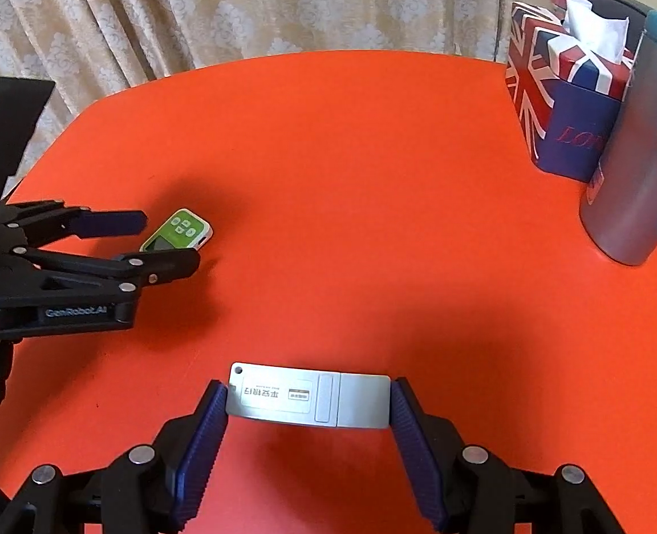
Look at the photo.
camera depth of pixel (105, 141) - 35.1 cm
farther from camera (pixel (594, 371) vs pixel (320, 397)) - pixel (594, 371)
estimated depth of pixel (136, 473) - 6.1 cm
